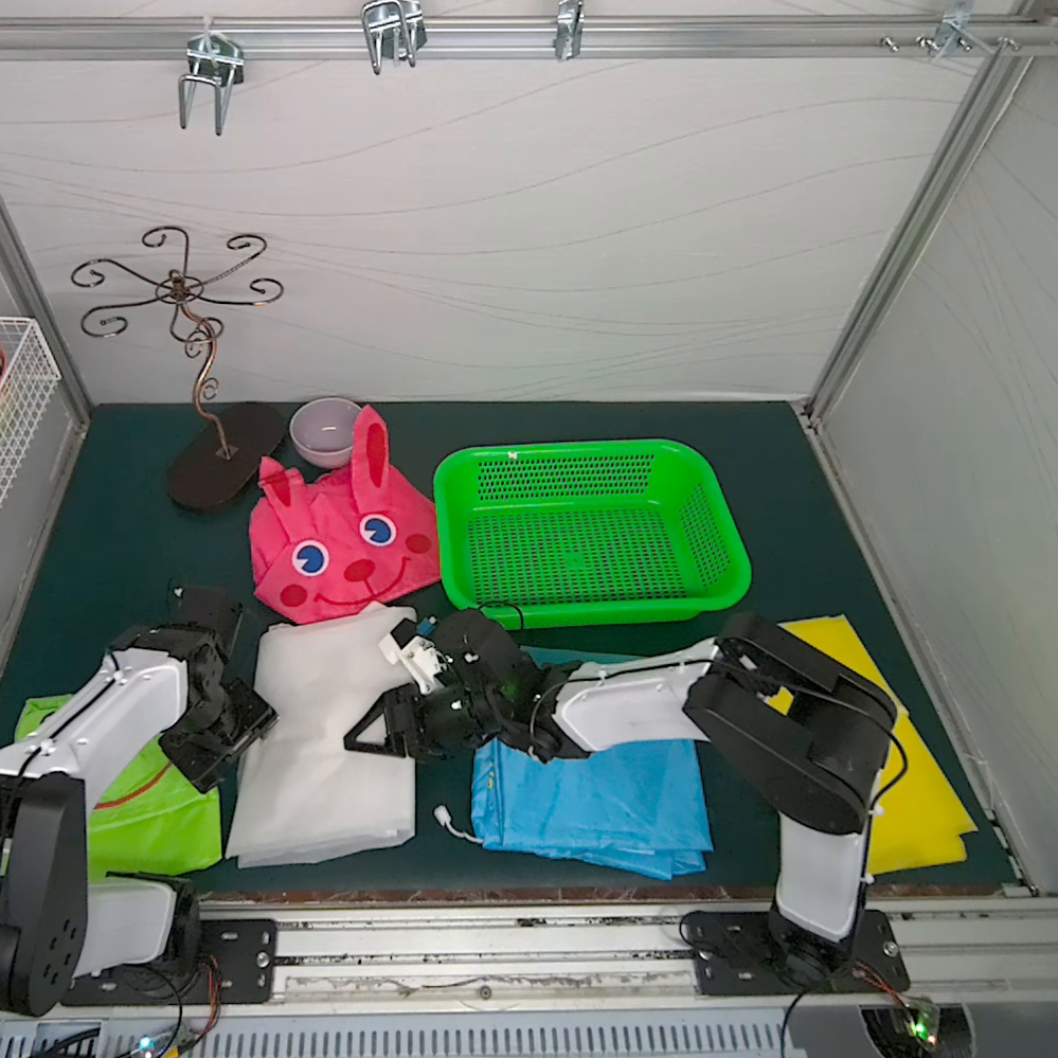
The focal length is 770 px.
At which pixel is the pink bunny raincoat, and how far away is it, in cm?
(330, 537), 105.4 cm
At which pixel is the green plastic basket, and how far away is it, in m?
(588, 529), 1.088 m
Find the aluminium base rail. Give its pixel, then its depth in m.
(345, 962), 0.768 m
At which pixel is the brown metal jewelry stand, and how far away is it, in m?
(235, 443), 1.163 m
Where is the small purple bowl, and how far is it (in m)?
(321, 423), 1.145 m
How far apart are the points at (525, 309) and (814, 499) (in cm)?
51.6
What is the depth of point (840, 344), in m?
1.170
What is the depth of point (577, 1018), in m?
0.729
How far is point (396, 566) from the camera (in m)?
1.025
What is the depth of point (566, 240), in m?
1.026
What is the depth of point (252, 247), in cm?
96.5
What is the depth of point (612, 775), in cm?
84.9
